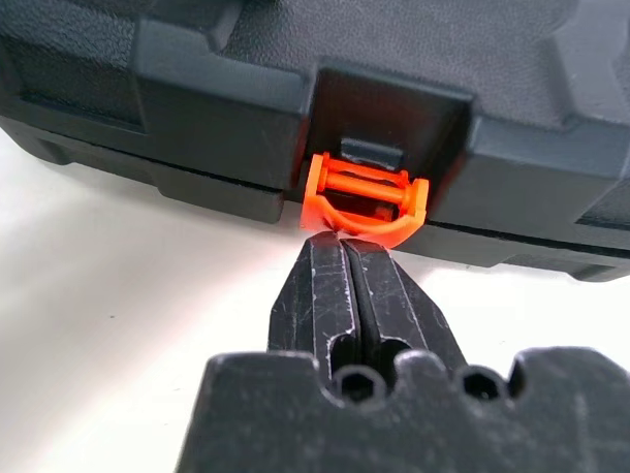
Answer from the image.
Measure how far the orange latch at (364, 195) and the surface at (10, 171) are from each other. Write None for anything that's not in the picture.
11.1cm
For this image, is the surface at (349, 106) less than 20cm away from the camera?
yes
